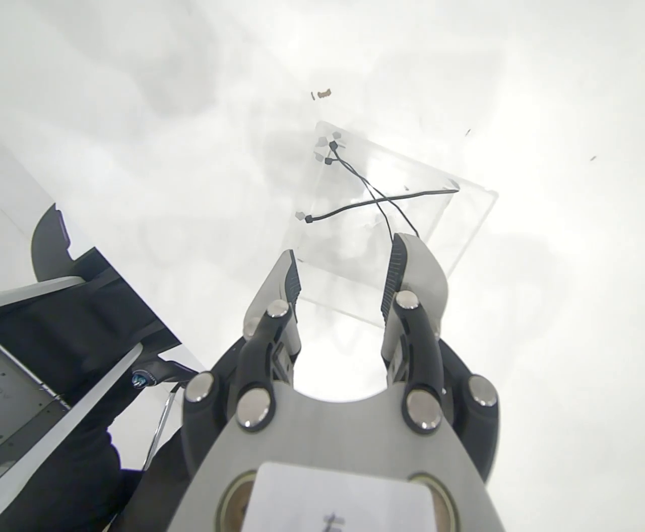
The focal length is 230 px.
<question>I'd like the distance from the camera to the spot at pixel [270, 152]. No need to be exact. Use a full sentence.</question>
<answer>The distance from the camera to the spot at pixel [270, 152] is 15 cm.</answer>
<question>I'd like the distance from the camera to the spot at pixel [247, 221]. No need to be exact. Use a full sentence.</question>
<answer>The distance from the camera to the spot at pixel [247, 221] is 17 cm.</answer>
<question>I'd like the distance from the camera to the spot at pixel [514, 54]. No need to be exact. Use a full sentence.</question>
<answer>The distance from the camera to the spot at pixel [514, 54] is 12 cm.</answer>
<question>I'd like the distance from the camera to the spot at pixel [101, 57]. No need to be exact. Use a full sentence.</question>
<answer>The distance from the camera to the spot at pixel [101, 57] is 14 cm.</answer>
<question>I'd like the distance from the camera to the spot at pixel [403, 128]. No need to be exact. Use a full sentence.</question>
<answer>The distance from the camera to the spot at pixel [403, 128] is 14 cm.</answer>
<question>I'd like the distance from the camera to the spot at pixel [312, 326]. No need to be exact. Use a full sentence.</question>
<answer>The distance from the camera to the spot at pixel [312, 326] is 19 cm.</answer>
